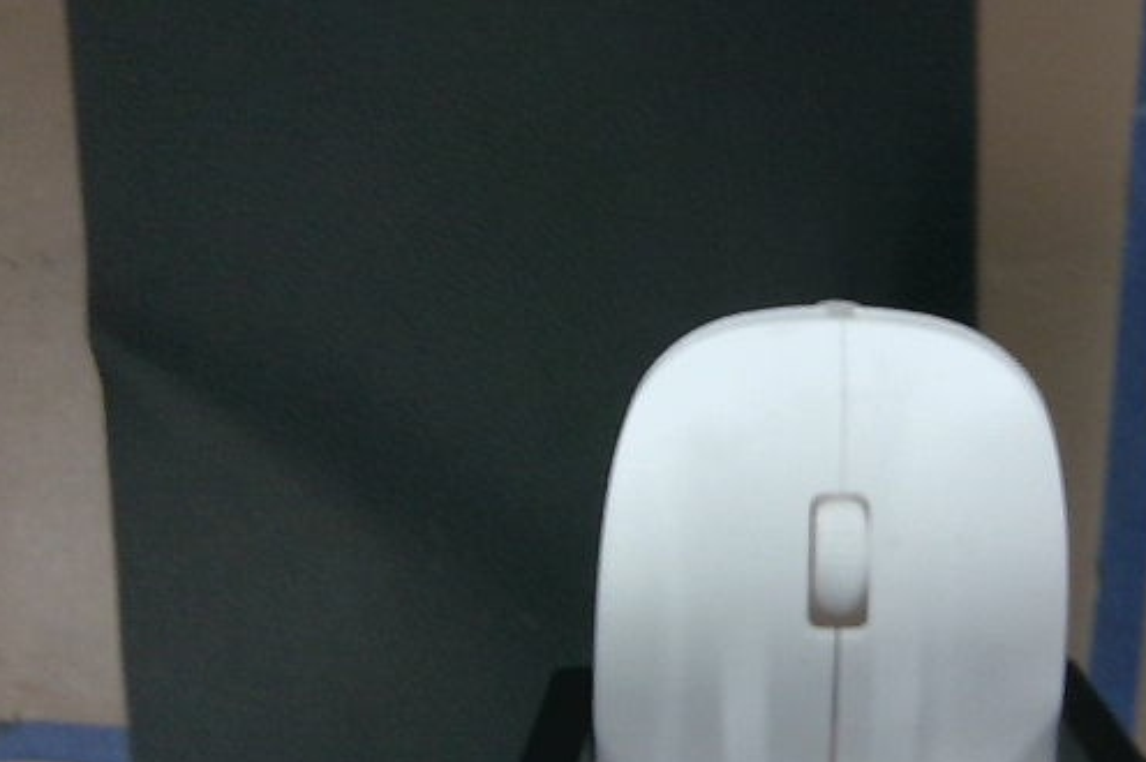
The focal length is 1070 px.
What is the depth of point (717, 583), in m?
0.13
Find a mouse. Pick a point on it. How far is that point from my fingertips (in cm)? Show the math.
Where the fingertips would meet: at (811, 716), depth ≈ 16.0 cm
Mouse: at (832, 589), depth ≈ 12.9 cm
Ahead = object depth − fingertip depth = 12.9 − 16.0 = -3.1 cm
Right of the fingertips ≈ 0.0 cm
Down from the fingertips ≈ -2.6 cm
Distance = √(ahead² + right² + down²) = √((-3.1)² + 0.0² + (-2.6)²) = 4.0 cm
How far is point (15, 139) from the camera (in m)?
0.19
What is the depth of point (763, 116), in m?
0.19
